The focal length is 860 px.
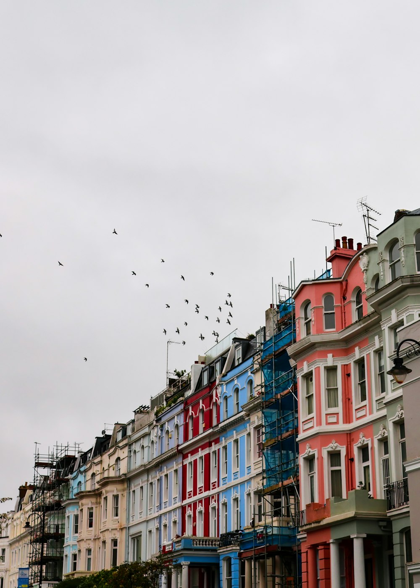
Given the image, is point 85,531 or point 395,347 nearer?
point 395,347

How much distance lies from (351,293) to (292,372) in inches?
265

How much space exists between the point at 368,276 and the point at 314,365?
4979 mm

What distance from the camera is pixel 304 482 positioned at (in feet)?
124

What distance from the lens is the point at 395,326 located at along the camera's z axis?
32.8 m

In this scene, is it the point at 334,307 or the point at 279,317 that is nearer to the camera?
the point at 334,307

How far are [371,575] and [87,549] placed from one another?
44.8 meters

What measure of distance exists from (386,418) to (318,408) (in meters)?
4.53

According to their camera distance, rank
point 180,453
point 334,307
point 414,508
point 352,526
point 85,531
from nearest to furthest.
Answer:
1. point 414,508
2. point 352,526
3. point 334,307
4. point 180,453
5. point 85,531

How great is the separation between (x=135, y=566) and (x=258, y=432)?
35.3ft

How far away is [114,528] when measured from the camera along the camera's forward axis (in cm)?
6875

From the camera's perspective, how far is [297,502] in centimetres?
4100

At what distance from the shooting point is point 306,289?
3972 cm

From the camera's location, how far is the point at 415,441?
27844mm

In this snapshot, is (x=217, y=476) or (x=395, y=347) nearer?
(x=395, y=347)

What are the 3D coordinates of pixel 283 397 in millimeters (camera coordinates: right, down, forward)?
(3713, 5215, 43250)

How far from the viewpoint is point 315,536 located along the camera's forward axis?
3516cm

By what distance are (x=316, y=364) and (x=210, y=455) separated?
57.4 ft

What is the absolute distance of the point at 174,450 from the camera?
58.8 metres

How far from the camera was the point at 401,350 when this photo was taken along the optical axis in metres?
29.1

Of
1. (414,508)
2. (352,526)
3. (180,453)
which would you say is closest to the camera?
(414,508)

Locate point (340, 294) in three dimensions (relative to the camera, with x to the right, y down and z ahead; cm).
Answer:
(584, 3, 3847)

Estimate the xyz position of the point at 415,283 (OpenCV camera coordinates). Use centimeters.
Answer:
(763, -40, 3194)
